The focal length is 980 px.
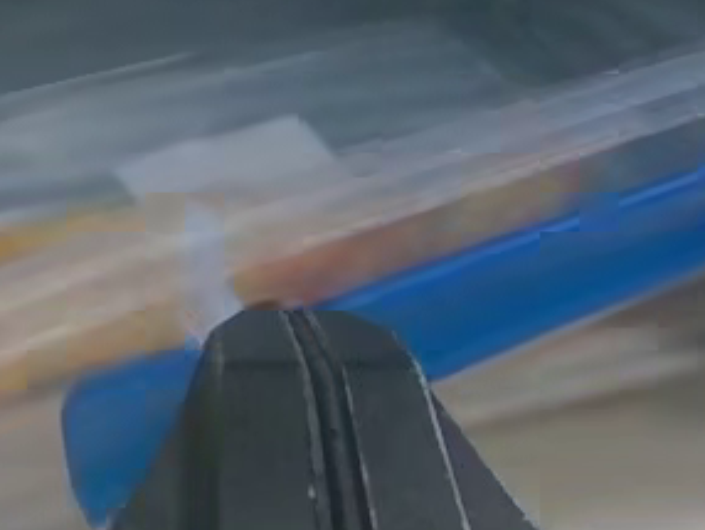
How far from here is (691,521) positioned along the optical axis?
0.218 m

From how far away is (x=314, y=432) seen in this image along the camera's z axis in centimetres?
7.2

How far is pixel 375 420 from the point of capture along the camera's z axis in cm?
7.3

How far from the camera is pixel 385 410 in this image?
0.075 metres

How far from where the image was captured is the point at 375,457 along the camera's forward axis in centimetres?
7.0

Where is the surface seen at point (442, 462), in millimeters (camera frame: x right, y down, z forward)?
(6, 14, 71)

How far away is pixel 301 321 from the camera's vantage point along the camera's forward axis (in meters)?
0.087

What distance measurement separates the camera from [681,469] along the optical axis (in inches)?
8.97

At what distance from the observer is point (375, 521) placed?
65mm

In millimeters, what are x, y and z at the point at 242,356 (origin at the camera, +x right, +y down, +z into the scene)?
(-9, 8, 80)

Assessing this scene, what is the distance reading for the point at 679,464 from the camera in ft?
0.749

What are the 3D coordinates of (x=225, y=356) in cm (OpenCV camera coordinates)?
(-1.1, 0.8, 8.0)
